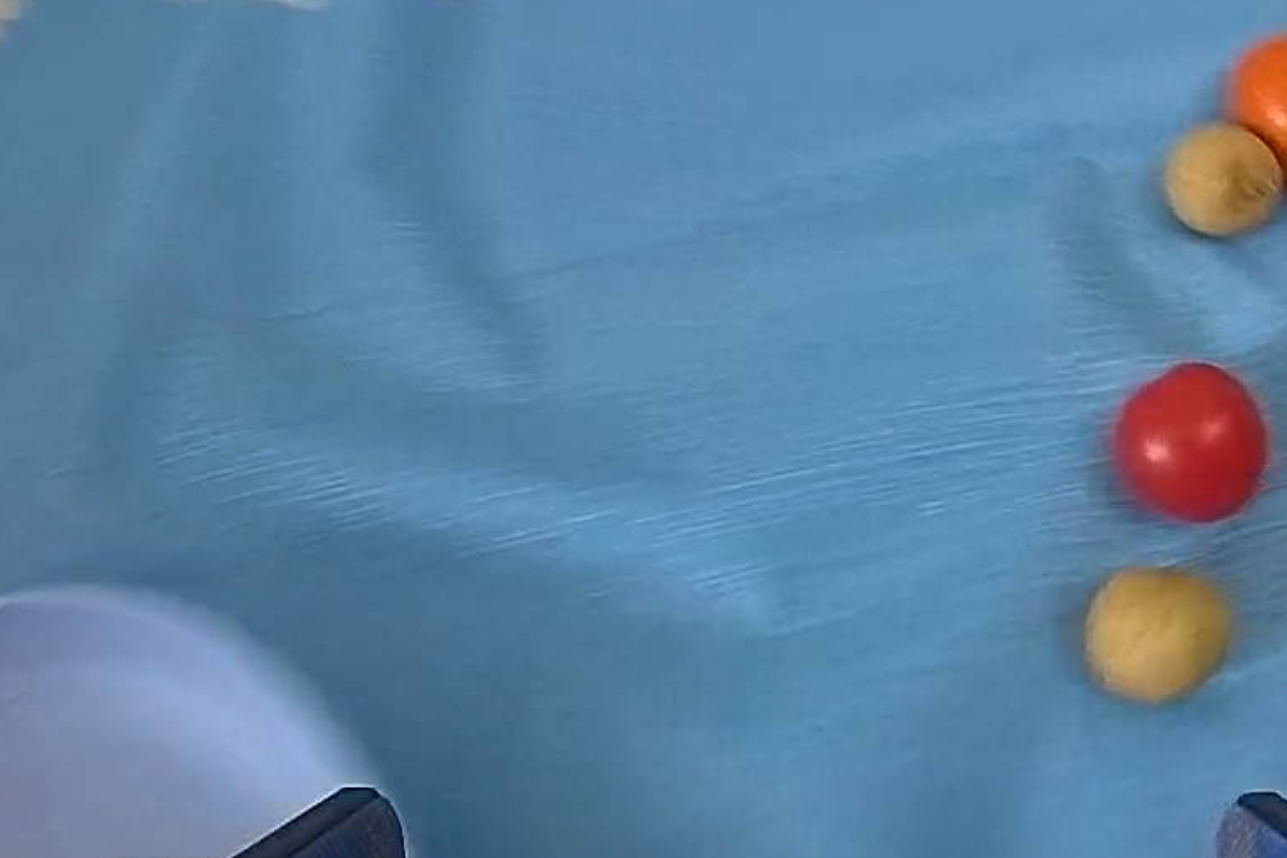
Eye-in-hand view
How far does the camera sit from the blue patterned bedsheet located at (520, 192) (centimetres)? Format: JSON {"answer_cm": 30.5}
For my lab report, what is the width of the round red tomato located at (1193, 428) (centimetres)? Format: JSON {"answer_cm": 3.1}
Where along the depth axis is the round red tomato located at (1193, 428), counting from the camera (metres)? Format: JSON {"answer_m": 0.235}
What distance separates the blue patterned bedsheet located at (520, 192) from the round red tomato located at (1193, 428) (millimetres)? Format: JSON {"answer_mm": 176}
